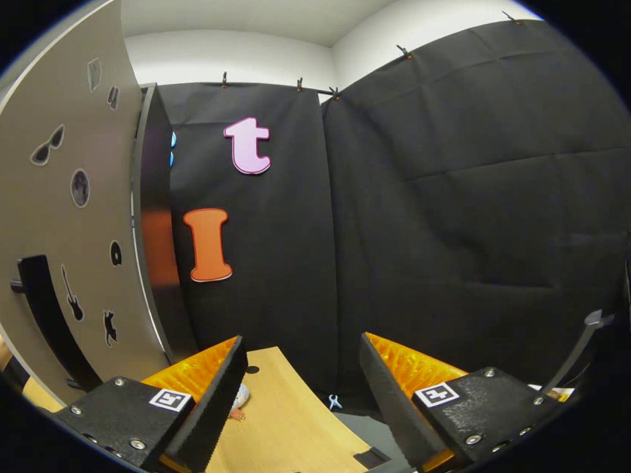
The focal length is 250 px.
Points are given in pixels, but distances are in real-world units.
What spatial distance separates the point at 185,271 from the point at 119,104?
79.2 cm

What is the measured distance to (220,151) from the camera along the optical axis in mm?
916

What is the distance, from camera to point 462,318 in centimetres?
61.5

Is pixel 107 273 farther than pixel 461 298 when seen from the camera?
No

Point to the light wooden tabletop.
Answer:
(289, 426)

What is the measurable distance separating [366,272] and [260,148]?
795 millimetres

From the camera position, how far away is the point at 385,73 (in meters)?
0.804

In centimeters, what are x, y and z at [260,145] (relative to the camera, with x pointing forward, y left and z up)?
(100.6, 24.6, 47.0)

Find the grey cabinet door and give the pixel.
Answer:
[56,224]

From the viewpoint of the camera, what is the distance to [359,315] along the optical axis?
1065 mm

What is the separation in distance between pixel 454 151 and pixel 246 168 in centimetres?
81.8

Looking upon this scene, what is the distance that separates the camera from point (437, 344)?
0.685m

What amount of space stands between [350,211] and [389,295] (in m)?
0.465

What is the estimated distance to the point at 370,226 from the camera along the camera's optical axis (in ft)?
3.286

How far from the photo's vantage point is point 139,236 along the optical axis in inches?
14.03

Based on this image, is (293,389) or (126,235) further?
(293,389)

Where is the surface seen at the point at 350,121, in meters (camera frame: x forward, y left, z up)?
(1.079, -0.188, 0.659)

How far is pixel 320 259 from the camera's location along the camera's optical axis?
1.124m

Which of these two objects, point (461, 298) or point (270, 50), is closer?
point (461, 298)
